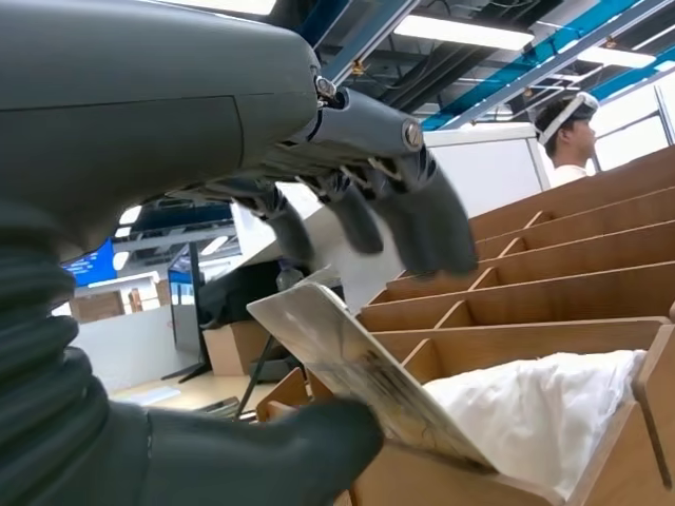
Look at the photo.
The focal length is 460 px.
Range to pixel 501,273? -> Around 20.0 cm.
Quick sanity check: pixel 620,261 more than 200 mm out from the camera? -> No.
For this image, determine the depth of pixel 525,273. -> Around 18.9 cm.
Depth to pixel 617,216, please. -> Around 17.2 cm.
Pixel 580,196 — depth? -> Around 20.7 cm.
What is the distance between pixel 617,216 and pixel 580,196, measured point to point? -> Around 3.8 cm.
